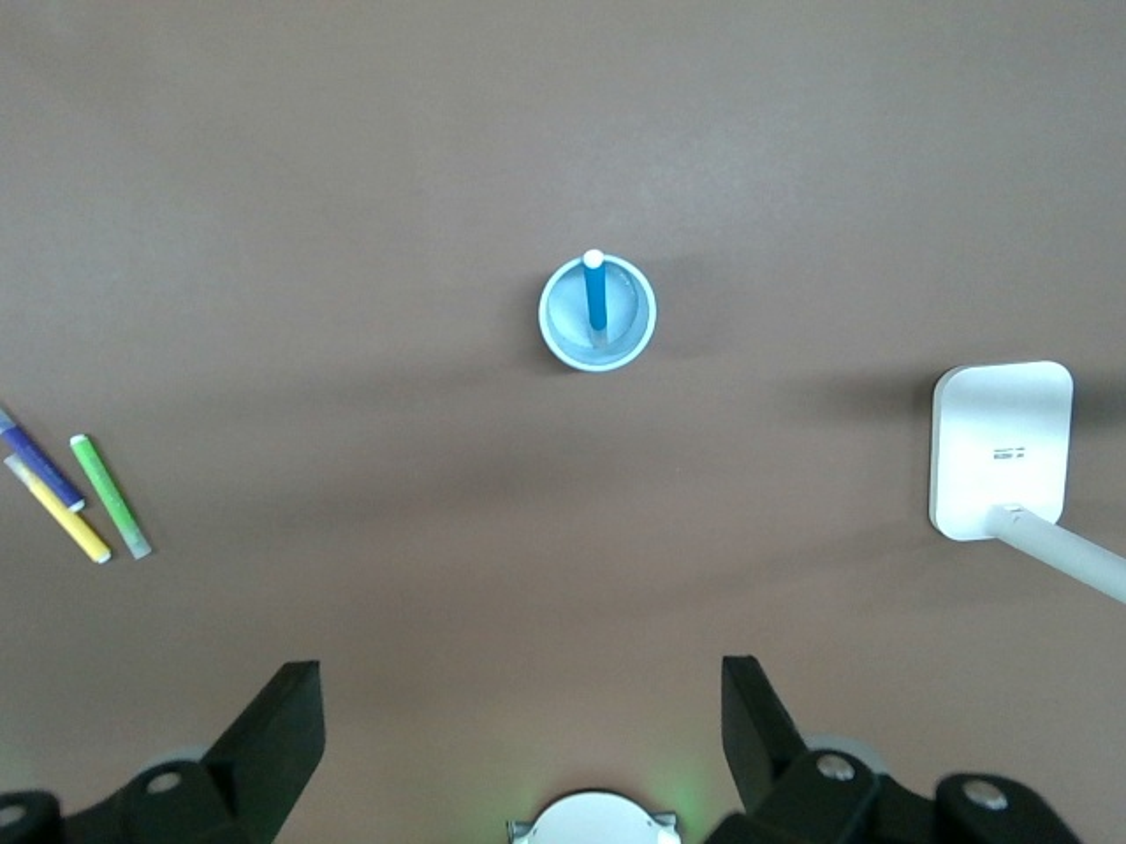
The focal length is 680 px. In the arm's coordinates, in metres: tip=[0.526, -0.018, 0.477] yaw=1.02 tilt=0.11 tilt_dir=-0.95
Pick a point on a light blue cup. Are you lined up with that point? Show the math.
Light blue cup: at (584, 359)
Going straight down, the gripper lands at: (572, 375)
Gap right in the image ≈ 0.012 m
Gap up in the image ≈ 0.024 m
Image right, in the arm's axes = (cos(yaw), sin(yaw)) = (cos(1.02), sin(1.02)) = (0.523, 0.852)
Image up, in the arm's axes = (-sin(yaw), cos(yaw)) = (-0.852, 0.523)
Move = gap right × image right + gap up × image up = 0.012 × (0.523, 0.852) + 0.024 × (-0.852, 0.523) = (-0.014, 0.023) m
Target = tip + move = (0.526, -0.018) + (-0.014, 0.023) = (0.512, 0.005) m
Length of the move = √((-0.014)² + 0.023²) = 0.027 m
Lined up (within 0.02 m)? 0.027 ≥ 0.02, so no
